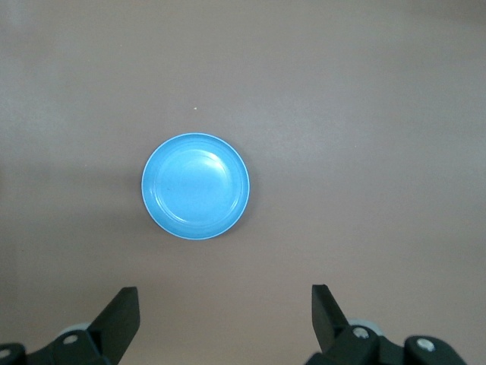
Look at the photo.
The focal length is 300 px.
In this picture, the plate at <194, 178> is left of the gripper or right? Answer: Left.
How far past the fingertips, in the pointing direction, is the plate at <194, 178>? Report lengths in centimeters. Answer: 39.5 centimeters forward.
